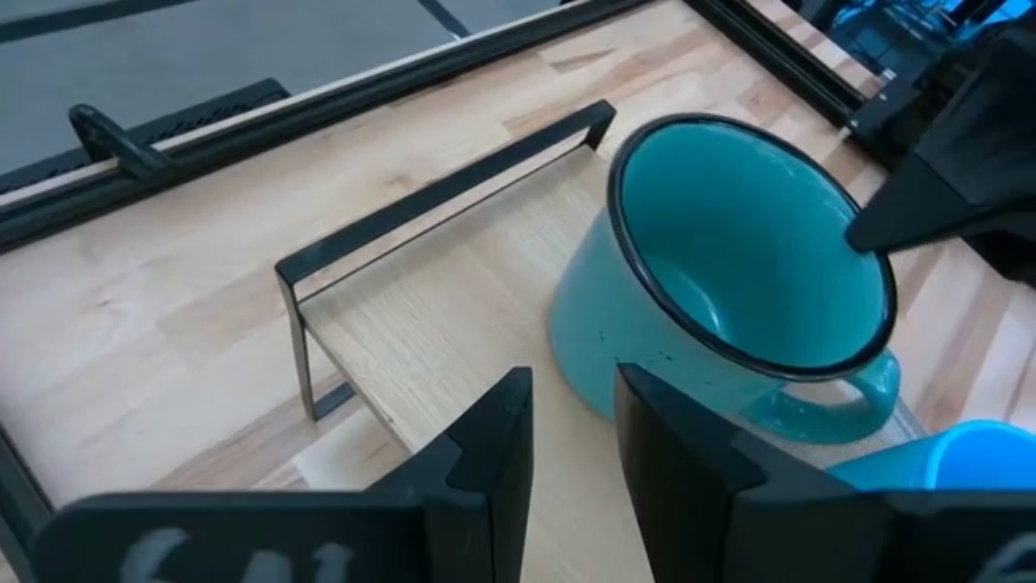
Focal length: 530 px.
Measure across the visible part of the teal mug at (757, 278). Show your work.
Actual size ≈ 12.0 cm
Opposite edges: (574, 257), (894, 294)
Size in the image = √((894 - 574)² + (294 - 257)²) = 322 px
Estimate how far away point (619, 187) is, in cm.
19.4
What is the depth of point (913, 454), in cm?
17.4
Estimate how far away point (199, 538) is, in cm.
3.6
